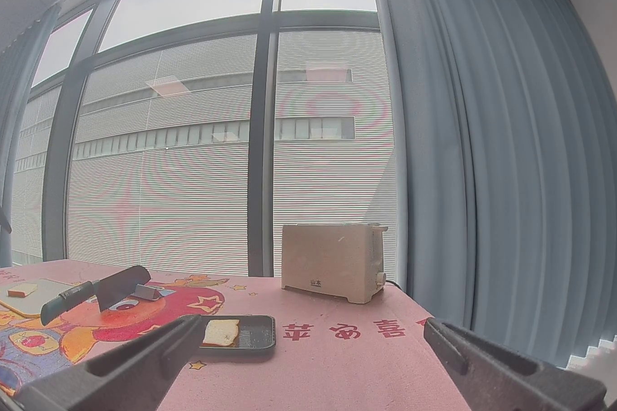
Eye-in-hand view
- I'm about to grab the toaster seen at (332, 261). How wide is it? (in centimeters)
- 15.1 centimeters
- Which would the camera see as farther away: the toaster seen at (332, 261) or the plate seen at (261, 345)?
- The toaster
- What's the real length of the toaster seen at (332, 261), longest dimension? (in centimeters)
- 23.7 centimeters
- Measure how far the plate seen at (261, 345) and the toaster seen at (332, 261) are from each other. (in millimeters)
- 243 millimeters
